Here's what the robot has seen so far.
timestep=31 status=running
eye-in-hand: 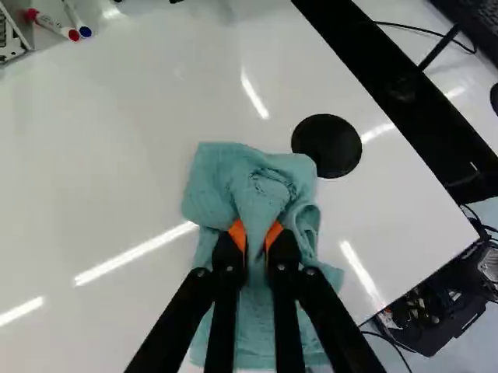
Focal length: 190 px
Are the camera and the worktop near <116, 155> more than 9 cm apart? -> Yep
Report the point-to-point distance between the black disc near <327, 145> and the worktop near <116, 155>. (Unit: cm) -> Around 26.6 cm
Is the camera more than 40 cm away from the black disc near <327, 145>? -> Nope
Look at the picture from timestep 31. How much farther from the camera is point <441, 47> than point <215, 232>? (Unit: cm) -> Around 2.9 cm
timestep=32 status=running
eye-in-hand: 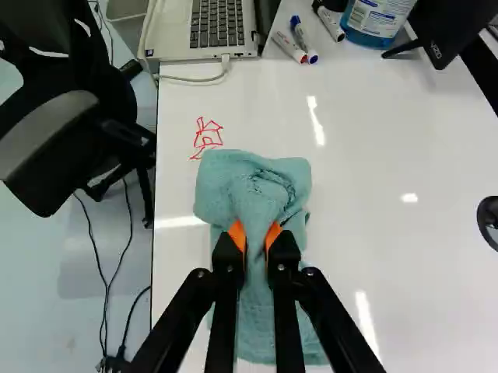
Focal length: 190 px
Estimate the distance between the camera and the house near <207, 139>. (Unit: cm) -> Around 29.2 cm
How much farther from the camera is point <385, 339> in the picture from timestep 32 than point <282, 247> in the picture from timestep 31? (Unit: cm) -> 8.8 cm
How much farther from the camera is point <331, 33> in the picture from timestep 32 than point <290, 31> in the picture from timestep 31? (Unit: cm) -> 7.8 cm
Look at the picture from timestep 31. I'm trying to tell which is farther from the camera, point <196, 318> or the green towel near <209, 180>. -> The green towel near <209, 180>
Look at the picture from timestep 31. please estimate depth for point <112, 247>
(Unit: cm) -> Around 20.2 cm
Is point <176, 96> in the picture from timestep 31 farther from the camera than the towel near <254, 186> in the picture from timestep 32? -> Yep
